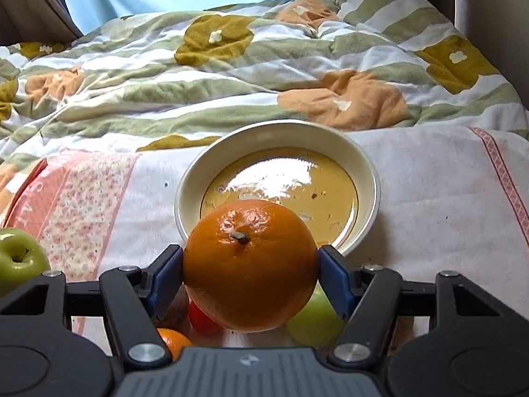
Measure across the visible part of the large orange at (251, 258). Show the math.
True size ≈ 5.3 cm
Edges: (251, 198), (251, 333)
Size in the image = 333 - 198 = 135 px
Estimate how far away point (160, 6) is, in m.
1.485
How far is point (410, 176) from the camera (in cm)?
36.0
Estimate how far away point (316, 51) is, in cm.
85.7
